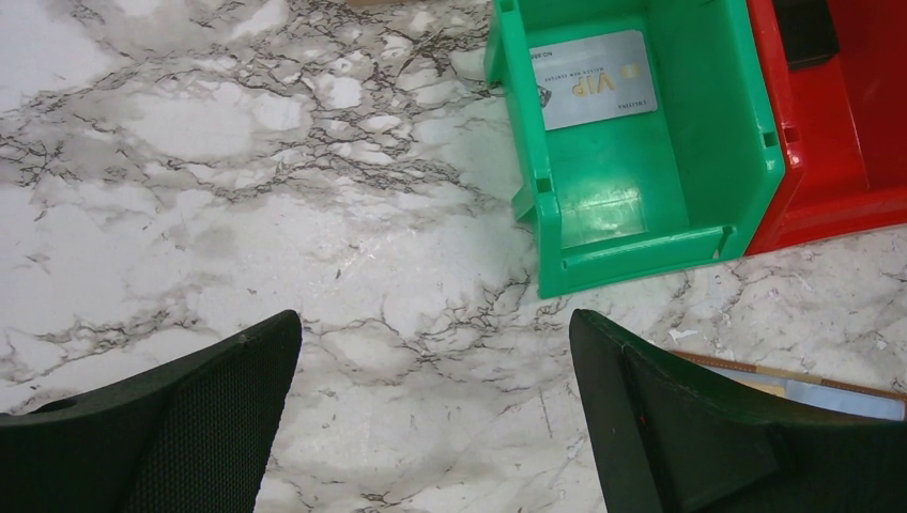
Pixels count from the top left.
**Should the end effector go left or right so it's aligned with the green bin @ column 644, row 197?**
Right

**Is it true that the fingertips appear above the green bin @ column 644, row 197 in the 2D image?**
No

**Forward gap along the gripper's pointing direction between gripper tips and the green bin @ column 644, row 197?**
Approximately 137 millimeters

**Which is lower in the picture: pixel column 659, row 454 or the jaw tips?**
Pixel column 659, row 454

